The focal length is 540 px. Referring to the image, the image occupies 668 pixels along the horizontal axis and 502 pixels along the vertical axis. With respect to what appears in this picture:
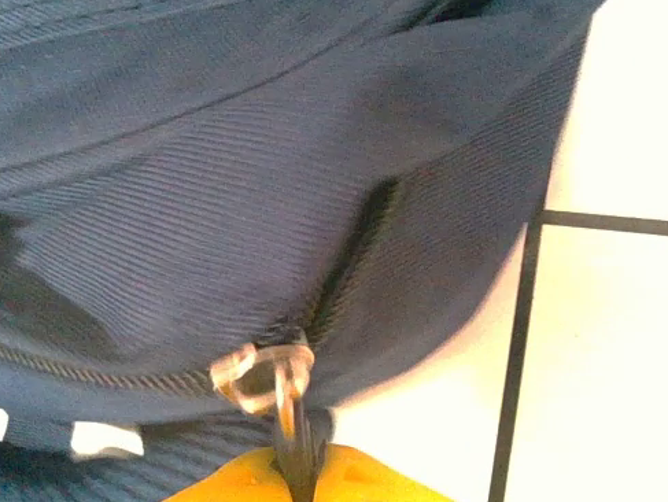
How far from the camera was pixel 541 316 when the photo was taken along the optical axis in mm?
144

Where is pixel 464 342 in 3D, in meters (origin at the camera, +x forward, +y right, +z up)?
(0.147, 0.035, -0.025)

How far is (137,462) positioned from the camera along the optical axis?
154 mm

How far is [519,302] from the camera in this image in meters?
0.146

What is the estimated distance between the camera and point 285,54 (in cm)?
15.0

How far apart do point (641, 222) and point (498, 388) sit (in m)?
0.055

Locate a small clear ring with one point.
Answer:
[258, 373]

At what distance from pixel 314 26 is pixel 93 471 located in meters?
0.145

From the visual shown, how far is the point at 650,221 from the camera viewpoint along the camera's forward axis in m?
0.143

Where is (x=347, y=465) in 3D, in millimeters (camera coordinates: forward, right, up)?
(81, 2, -33)

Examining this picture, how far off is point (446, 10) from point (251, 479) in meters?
0.131

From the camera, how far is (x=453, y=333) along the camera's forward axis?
0.143 metres

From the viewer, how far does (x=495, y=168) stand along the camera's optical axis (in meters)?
0.137

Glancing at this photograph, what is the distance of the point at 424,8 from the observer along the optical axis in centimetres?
15.1

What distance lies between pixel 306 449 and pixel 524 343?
0.274ft
